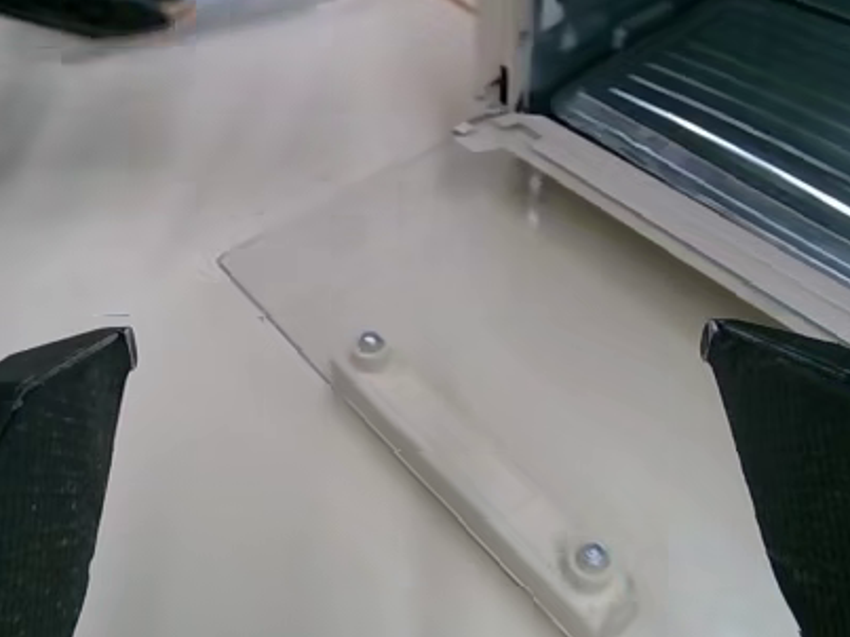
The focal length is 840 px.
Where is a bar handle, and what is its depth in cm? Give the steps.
Location: (471, 494)
Endpoints: (353, 346), (621, 629)
Size in pixels = √((621 − 353)² + (629 − 346)²) = 390 px
True size ≈ 11.9 cm
Distance from the camera = focal length × true size / size in pixels = 840 × 11.9 / 390 = 25.6 cm
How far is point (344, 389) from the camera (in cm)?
28.7
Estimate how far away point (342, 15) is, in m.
0.50
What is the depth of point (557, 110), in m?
0.36
